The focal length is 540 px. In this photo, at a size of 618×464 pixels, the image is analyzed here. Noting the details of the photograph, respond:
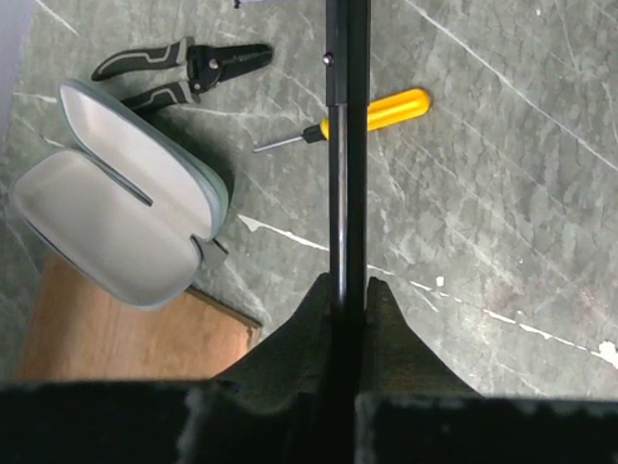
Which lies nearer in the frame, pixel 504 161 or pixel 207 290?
pixel 504 161

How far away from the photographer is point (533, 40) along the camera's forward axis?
0.36m

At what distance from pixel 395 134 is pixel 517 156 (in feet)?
0.30

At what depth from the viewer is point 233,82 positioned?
45.7 cm

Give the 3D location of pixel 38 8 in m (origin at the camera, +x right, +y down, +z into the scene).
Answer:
(-0.251, -0.210, 0.539)

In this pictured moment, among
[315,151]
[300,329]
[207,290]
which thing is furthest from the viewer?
[207,290]

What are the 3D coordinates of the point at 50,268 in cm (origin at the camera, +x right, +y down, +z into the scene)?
(-23.7, 3.4, 53.8)

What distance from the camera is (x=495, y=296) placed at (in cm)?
37.8

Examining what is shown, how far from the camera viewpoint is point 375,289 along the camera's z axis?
0.13m

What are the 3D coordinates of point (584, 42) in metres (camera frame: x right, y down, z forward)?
(0.186, -0.129, 0.342)

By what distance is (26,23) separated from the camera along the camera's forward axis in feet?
1.78

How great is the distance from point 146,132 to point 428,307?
0.25 m

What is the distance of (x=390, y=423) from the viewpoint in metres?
0.03

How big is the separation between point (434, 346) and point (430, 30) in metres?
0.23

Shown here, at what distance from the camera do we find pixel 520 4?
0.36 meters

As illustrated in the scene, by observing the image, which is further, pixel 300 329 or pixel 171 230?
pixel 171 230

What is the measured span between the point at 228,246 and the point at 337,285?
0.36 m

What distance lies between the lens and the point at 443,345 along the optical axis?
1.300 ft

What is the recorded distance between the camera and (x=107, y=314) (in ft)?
1.68

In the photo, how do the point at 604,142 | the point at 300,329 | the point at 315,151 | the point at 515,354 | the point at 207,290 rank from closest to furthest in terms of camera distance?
the point at 300,329, the point at 604,142, the point at 515,354, the point at 315,151, the point at 207,290

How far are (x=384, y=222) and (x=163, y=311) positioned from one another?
0.21 m

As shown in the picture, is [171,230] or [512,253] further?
[171,230]

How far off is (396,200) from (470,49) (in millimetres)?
121
